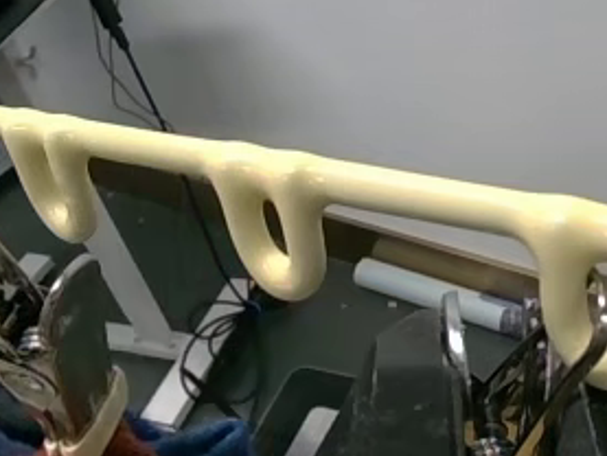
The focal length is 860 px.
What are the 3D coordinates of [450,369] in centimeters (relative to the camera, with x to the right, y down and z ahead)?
(1.4, 1.3, 7.9)

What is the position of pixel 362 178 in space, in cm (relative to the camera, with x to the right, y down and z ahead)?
(0.6, -0.5, 9.0)

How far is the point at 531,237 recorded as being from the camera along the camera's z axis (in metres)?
0.08

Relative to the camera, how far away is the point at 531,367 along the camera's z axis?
0.273 ft

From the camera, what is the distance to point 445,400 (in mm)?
75

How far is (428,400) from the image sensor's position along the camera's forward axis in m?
0.07

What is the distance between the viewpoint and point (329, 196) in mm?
95

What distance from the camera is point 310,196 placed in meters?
0.10

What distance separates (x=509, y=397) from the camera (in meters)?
0.08

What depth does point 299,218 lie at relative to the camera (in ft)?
0.31

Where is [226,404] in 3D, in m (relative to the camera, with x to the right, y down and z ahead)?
(-0.103, 0.246, 1.208)

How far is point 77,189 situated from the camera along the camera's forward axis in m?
0.11
